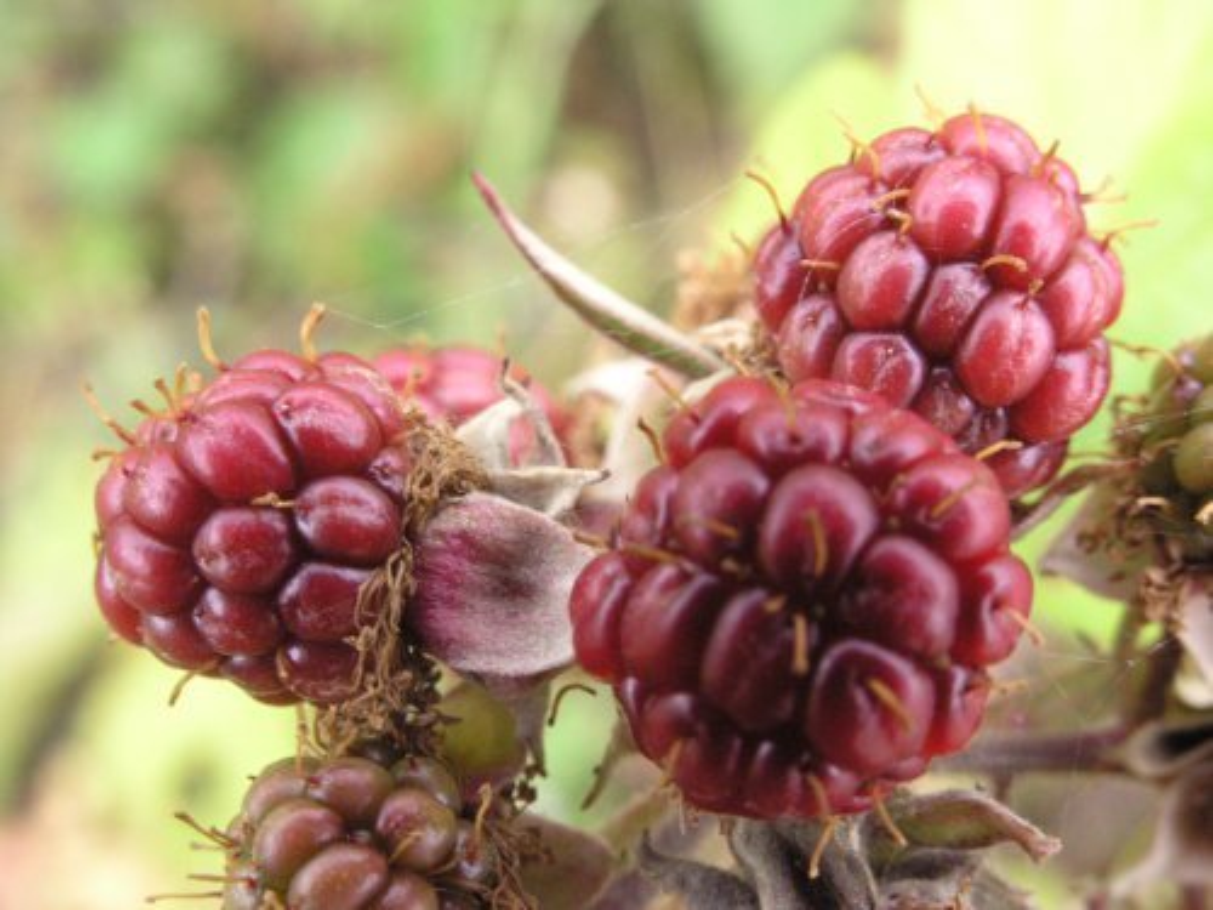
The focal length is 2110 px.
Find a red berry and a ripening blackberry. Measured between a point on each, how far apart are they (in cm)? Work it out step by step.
Red berry: at (270, 513), depth: about 7.8 cm
Ripening blackberry: at (804, 600), depth: about 6.8 cm
Gap in the image plane: about 1.9 cm
Depth gap = 7.8 - 6.8 = 1.0 cm
Distance = sqrt(gap in the image plane^2 + depth gap^2) = sqrt(1.9^2 + 1.0^2) = 2.1 cm
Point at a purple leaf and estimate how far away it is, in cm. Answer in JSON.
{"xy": [496, 588], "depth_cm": 8.1}
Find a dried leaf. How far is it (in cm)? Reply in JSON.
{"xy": [602, 299], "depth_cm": 8.6}
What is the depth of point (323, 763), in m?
0.080
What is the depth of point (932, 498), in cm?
6.8
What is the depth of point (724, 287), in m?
0.102
